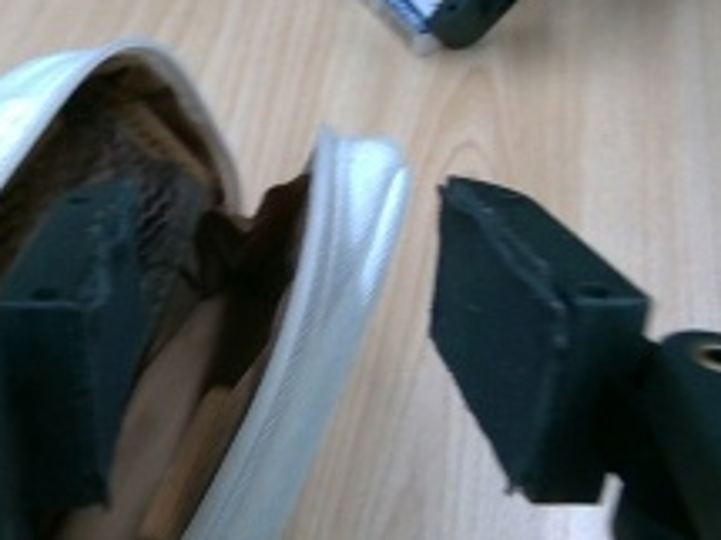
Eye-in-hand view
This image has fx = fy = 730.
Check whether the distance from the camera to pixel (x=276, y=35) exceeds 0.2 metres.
Yes.

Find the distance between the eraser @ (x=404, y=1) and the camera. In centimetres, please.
28.0 centimetres.

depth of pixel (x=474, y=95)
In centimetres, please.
26.9 centimetres.

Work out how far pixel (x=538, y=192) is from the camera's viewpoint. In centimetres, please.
24.7 centimetres.

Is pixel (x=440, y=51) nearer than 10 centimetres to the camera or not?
No.

